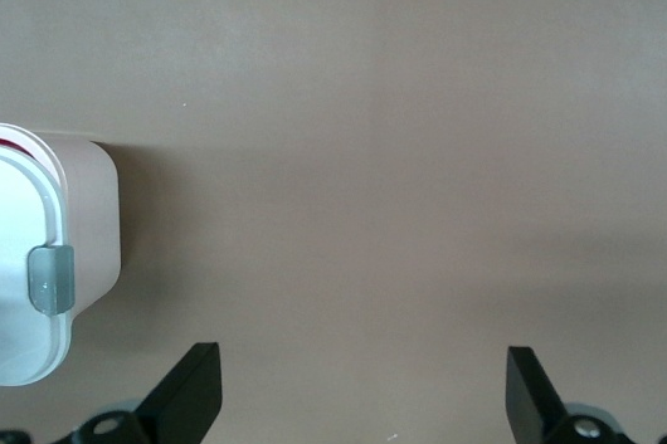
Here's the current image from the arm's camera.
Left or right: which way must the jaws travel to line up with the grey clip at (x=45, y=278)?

left

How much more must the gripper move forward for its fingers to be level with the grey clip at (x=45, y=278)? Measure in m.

0.273 metres

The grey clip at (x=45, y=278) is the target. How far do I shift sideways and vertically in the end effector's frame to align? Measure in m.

0.310 metres left, 0.060 metres down

